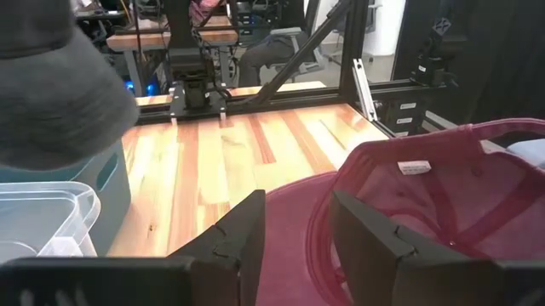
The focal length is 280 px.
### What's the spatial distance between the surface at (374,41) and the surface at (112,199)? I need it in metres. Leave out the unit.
3.618

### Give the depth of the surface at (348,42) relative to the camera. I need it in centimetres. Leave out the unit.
61.5

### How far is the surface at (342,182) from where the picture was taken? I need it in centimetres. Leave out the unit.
28.2

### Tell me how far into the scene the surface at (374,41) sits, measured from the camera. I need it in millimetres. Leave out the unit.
3327

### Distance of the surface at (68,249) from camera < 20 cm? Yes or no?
yes

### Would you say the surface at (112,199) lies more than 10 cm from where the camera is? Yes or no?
yes

